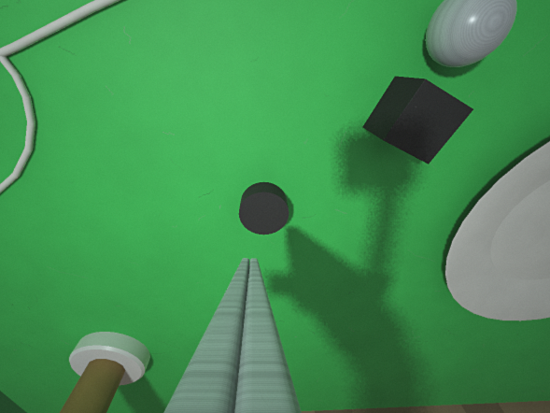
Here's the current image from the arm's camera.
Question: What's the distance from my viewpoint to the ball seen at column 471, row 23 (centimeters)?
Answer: 12.7 centimetres

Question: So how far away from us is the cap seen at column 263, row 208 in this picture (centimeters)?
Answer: 19.7 centimetres

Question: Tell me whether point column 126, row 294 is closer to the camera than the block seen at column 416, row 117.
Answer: no

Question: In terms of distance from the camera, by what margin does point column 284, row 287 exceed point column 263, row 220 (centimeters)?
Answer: 6.8 centimetres

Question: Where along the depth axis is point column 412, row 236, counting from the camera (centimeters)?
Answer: 24.1 centimetres

